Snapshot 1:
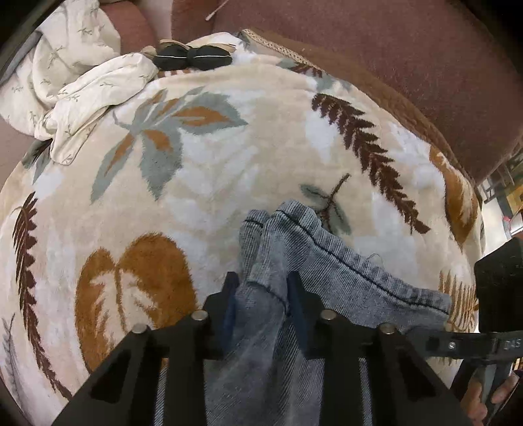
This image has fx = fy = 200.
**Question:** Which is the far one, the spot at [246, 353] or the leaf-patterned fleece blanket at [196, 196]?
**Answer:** Farther: the leaf-patterned fleece blanket at [196, 196]

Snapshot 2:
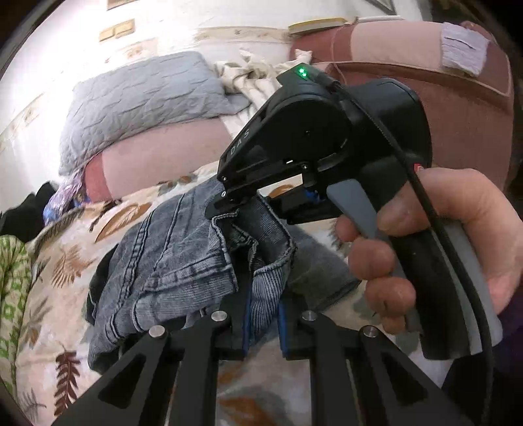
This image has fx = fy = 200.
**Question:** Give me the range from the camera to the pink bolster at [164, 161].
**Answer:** The depth is 52.3 centimetres.

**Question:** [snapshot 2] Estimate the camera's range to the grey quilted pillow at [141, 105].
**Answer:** Around 42.2 centimetres.

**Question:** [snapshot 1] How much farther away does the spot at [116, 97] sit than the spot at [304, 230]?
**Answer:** 2.3 centimetres.

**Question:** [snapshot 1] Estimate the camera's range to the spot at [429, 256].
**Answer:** About 15.2 centimetres.

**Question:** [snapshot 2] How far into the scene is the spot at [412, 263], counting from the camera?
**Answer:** Approximately 6.5 centimetres.

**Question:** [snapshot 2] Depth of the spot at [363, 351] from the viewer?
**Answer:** I'd say 5.5 centimetres.

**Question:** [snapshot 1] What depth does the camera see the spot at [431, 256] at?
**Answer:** Depth: 15.2 centimetres.

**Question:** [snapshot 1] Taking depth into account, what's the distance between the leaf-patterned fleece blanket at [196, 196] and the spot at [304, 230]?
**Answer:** Just about 8.0 centimetres.

